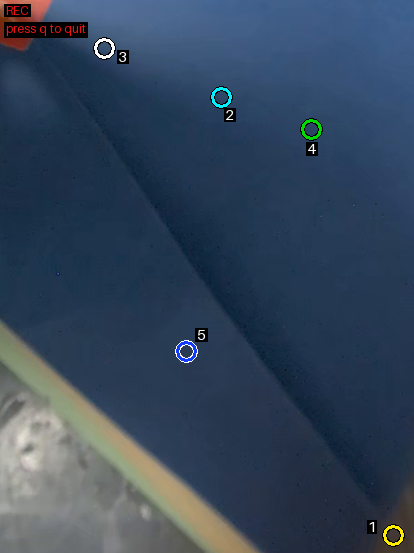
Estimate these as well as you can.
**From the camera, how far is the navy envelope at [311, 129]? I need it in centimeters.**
The navy envelope at [311, 129] sits about 8.0 cm away.

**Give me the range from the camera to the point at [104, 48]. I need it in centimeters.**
Maybe 8.8 cm.

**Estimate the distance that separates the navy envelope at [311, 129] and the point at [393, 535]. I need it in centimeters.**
About 6.1 cm.

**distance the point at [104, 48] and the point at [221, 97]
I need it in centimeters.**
2.8 cm

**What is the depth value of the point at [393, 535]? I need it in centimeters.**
Looks like 8.2 cm.

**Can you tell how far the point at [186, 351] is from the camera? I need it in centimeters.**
Somewhere near 8.4 cm.

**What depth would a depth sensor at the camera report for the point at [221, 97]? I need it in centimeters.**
Depth: 8.3 cm.

